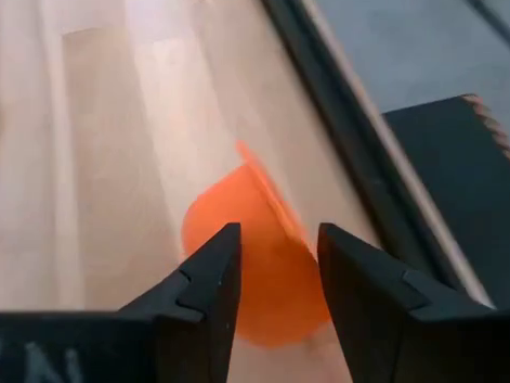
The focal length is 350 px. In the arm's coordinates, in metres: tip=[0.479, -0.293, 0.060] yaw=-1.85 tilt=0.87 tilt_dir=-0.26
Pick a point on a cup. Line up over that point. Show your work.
Cup: at (260, 268)
Going straight down, the gripper lands at: (281, 246)
Gap right in the picture ≈ -0.007 m
Gap up in the picture ≈ -0.006 m
Picture right, in the arm's axes = (cos(yaw), sin(yaw)) = (cos(-1.85), sin(-1.85)) = (-0.276, -0.961)
Picture up, in the arm's axes = (-sin(yaw), cos(yaw)) = (0.961, -0.276)
Move = gap right * picture right + gap up * picture up = -0.007 * (-0.276, -0.961) + (-0.006) * (0.961, -0.276) = (-0.004, 0.008) m
Goal = tip + move = (0.479, -0.293) + (-0.004, 0.008) = (0.475, -0.285) m
Length of the move = sqrt((-0.004)^2 + 0.008^2) = 0.009 m
Lined up already (within 0.02 m)? 0.009 < 0.02, so yes
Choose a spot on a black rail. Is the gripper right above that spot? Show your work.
Black rail: at (337, 112)
Going straight down, the gripper lands at: (281, 246)
Gap right in the picture ≈ 0.037 m
Gap up in the picture ≈ 0.095 m
Picture right, in the arm's axes = (cos(yaw), sin(yaw)) = (cos(-1.85), sin(-1.85)) = (-0.276, -0.961)
Picture up, in the arm's axes = (-sin(yaw), cos(yaw)) = (0.961, -0.276)
Move = gap right * picture right + gap up * picture up = 0.037 * (-0.276, -0.961) + 0.095 * (0.961, -0.276) = (0.081, -0.062) m
Goal = tip + move = (0.479, -0.293) + (0.081, -0.062) = (0.560, -0.355) m
Length of the move = sqrt(0.081^2 + (-0.062)^2) = 0.102 m
Lined up (within 0.02 m)? 0.102 >= 0.02, so no
